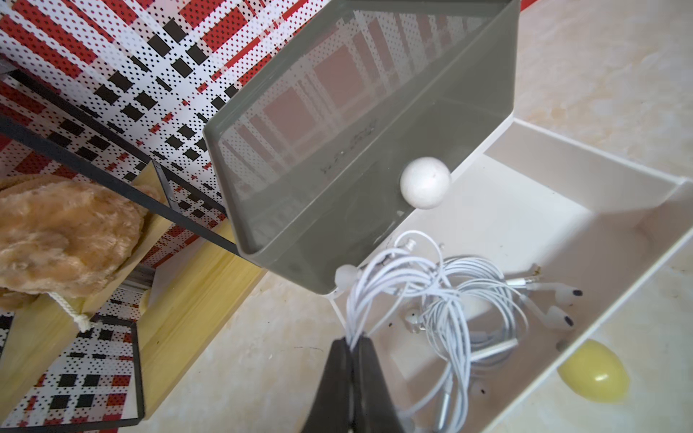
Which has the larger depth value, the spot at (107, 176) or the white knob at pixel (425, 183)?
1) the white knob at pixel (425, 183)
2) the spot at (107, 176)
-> 2)
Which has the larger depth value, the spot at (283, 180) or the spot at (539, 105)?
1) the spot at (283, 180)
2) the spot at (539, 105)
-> 2)
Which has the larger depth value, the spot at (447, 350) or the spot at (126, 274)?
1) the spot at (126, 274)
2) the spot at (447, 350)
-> 1)
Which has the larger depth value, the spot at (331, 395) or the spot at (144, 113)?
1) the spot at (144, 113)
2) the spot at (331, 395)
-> 1)
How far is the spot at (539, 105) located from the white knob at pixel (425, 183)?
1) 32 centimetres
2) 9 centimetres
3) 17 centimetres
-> 1)
